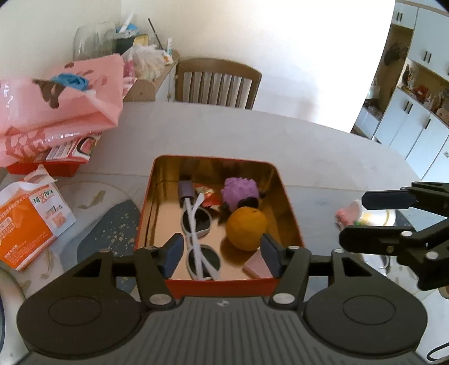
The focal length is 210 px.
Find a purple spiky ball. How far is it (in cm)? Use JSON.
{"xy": [240, 192], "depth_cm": 28.0}
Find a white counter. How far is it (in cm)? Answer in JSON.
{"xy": [323, 157], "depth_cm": 47.8}
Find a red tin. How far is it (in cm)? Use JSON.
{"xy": [219, 286], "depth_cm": 18.4}
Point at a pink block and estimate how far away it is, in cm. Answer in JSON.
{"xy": [257, 265], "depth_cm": 23.9}
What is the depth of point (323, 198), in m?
0.374
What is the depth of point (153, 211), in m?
0.279
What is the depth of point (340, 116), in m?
1.285
